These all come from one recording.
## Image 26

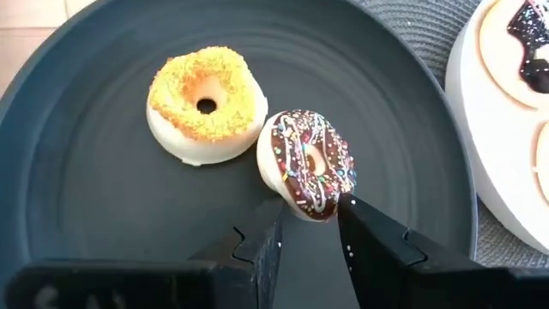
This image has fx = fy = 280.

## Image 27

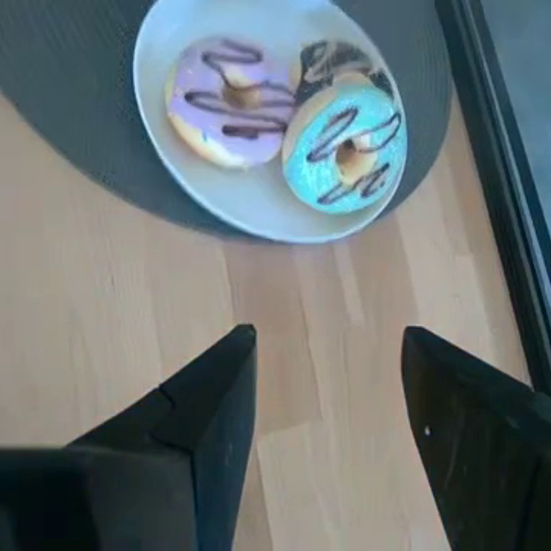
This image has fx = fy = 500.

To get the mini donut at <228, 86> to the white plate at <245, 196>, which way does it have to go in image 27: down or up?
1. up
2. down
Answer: 2. down
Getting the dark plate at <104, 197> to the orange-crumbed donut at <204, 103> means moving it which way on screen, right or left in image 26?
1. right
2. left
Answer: 1. right
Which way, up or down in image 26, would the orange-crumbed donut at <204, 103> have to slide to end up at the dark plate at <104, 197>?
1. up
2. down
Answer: 2. down
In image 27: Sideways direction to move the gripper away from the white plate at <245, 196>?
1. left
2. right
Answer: 2. right
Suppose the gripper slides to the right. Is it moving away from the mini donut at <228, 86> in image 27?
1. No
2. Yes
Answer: 2. Yes
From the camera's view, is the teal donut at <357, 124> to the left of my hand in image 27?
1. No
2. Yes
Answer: 1. No
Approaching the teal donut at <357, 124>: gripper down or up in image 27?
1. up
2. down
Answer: 1. up
